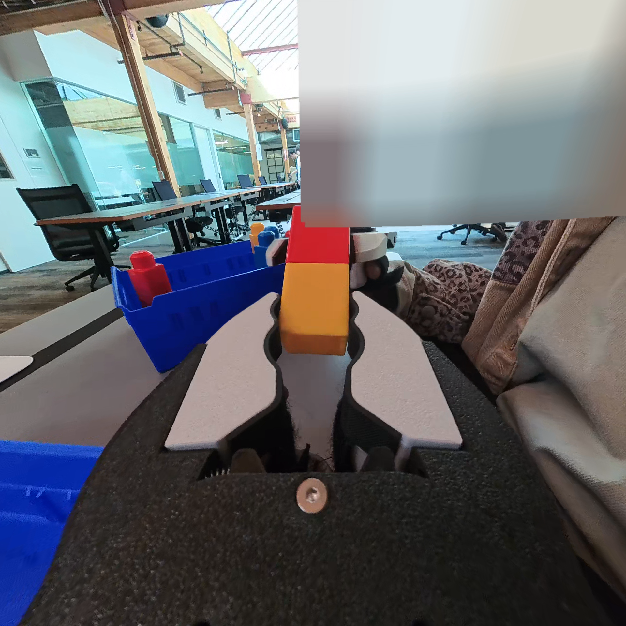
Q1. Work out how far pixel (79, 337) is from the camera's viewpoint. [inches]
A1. That's 17.1in.

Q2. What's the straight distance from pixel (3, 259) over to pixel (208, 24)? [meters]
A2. I'd say 5.164m.

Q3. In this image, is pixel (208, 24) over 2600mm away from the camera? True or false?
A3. true

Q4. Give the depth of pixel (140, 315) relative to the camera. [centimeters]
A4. About 28.8cm from the camera.

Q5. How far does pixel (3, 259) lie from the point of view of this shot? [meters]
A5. Maybe 3.643m.

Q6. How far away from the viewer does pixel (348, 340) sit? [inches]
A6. I'd say 4.5in.

